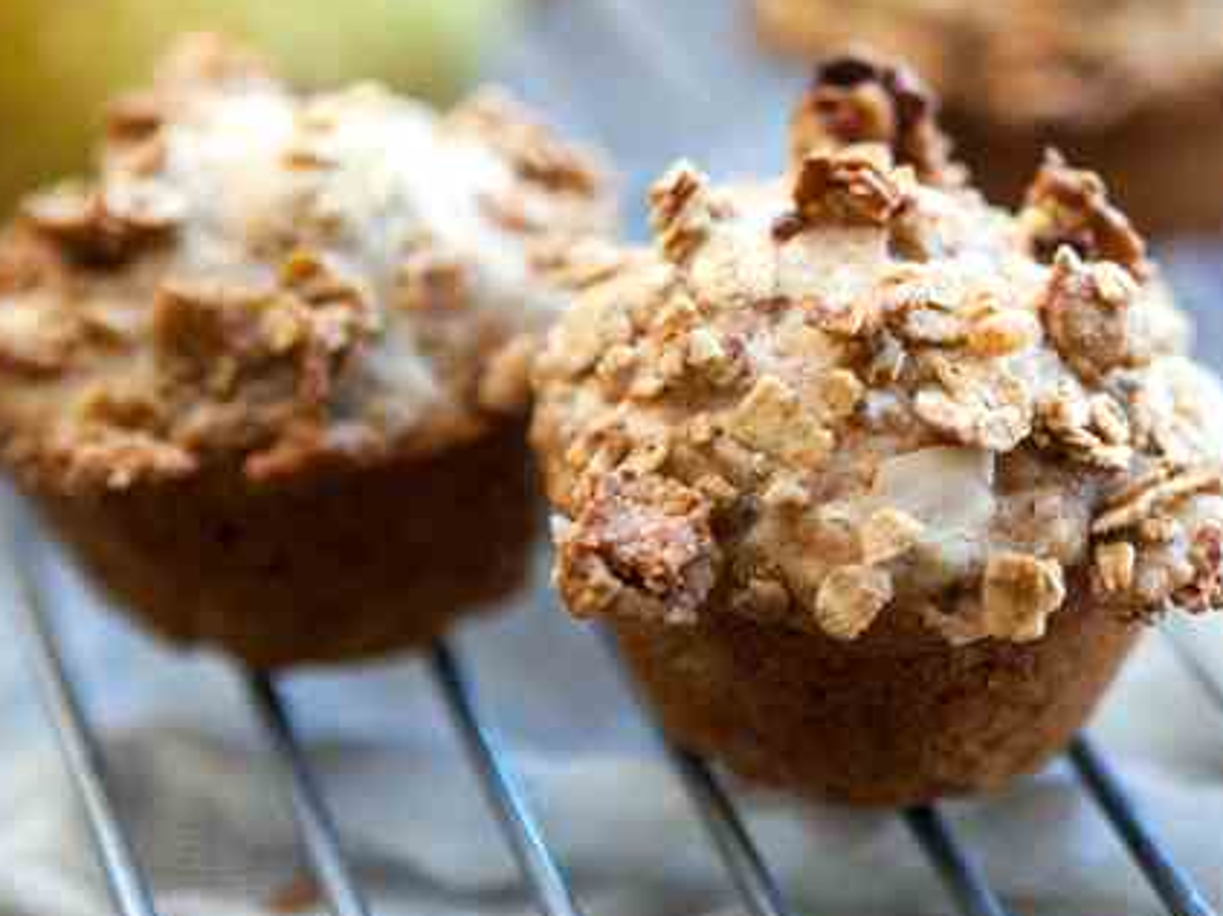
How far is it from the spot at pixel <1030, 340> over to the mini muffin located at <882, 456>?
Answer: 1.3 centimeters
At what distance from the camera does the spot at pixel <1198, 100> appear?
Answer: 34.2 centimeters
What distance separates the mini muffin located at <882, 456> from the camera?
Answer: 26.1 centimeters
